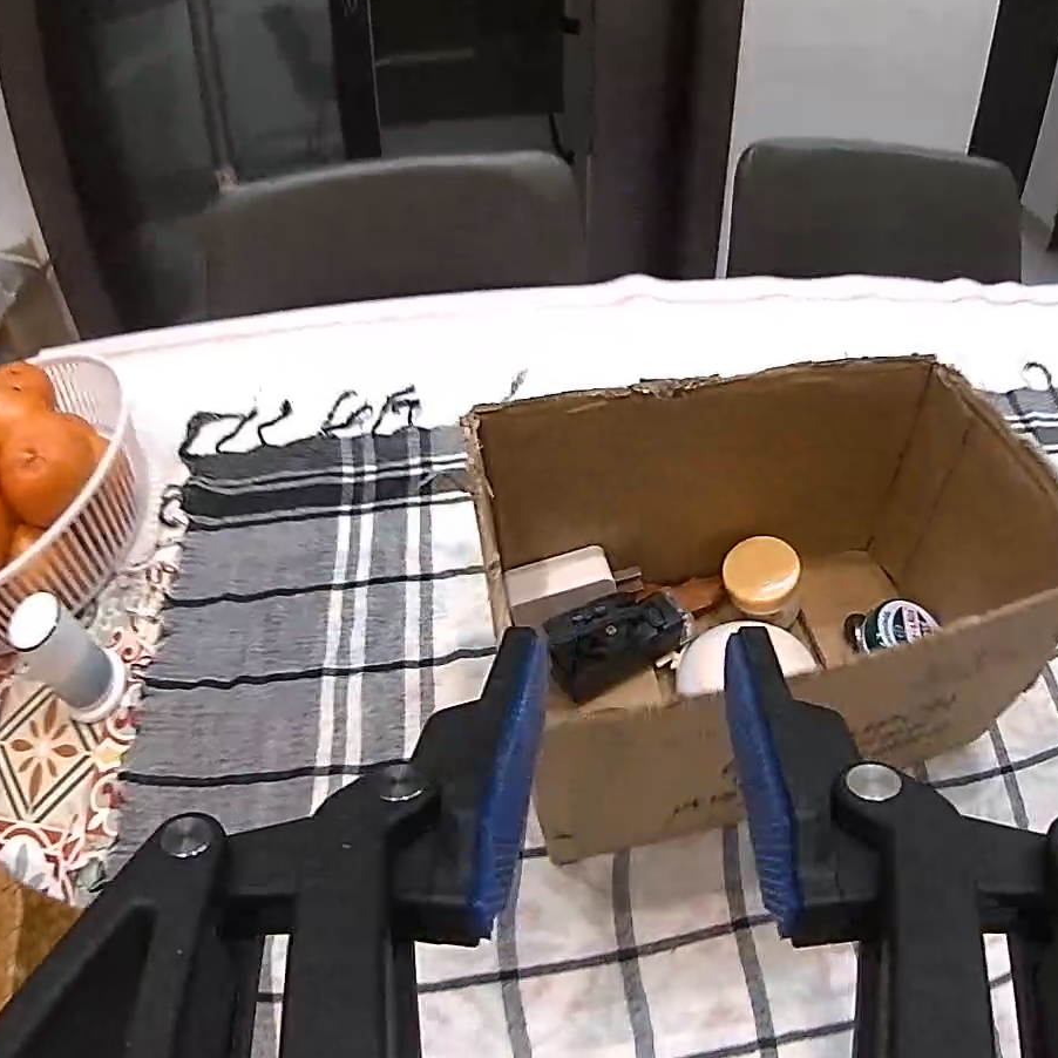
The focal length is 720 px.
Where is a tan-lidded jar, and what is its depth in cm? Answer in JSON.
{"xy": [763, 567], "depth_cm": 36.4}
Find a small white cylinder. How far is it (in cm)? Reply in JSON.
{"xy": [59, 651], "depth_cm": 28.4}
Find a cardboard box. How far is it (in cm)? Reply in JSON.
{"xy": [887, 470], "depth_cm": 38.2}
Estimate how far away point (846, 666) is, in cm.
20.5
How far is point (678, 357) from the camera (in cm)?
57.9
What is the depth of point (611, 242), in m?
1.779
